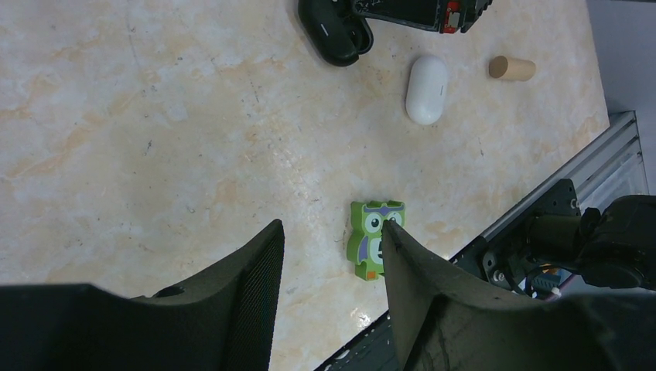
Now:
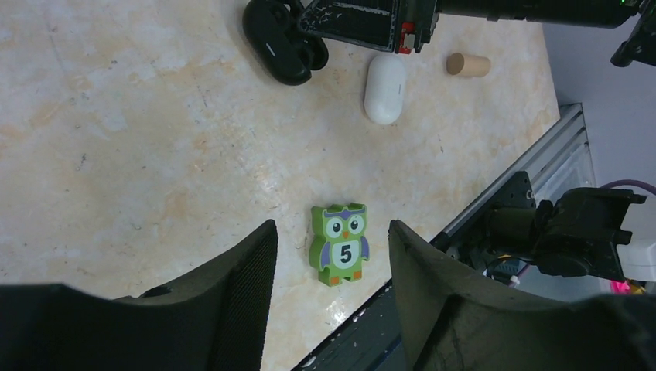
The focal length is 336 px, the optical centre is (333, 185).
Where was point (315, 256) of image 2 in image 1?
[352, 250]
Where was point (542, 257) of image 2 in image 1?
[588, 266]
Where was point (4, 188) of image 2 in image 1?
[85, 167]
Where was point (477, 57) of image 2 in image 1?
[522, 61]
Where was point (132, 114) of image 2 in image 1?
[193, 106]
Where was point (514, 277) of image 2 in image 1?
[555, 289]
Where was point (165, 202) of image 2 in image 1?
[217, 188]
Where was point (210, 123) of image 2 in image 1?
[261, 117]
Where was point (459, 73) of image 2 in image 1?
[502, 77]
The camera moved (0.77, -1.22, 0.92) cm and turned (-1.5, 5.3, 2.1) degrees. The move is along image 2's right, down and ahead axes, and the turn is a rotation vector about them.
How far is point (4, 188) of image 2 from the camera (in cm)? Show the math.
Same point in image 1: (85, 167)
Lens distortion: small
Without the rotation = (85, 167) rotated by (1.5, -5.3, -2.1) degrees = (32, 167)
Disparity in x = 32 − 4 = 28 px
Pixels from centre = 32 − 333 = -301 px
Depth = (focal length × move right − pixels from centre × move ahead) ÷ disparity = (336 × 0.77 − (-301) × 0.92) ÷ 28 = (258.72 − (-276.92)) ÷ 28 = 535.64 ÷ 28 = 19.1 cm
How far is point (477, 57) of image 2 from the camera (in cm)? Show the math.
Same point in image 1: (522, 61)
Lens distortion: small
Without the rotation = (522, 61) rotated by (1.5, -5.3, -2.1) degrees = (480, 51)
Disparity in y = 51 − 57 = -6 px, too small to triangulate
Depth ≈ 38.0 cm
